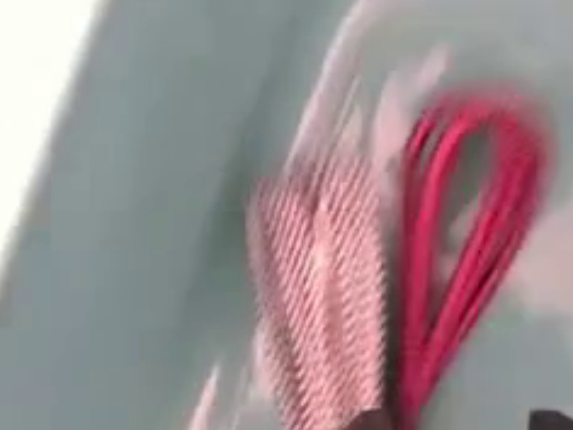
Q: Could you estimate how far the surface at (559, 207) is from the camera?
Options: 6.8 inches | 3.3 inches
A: 6.8 inches
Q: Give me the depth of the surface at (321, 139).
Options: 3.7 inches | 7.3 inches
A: 7.3 inches
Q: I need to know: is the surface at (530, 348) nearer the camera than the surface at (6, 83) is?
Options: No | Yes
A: Yes
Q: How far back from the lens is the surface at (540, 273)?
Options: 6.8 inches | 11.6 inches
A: 6.8 inches
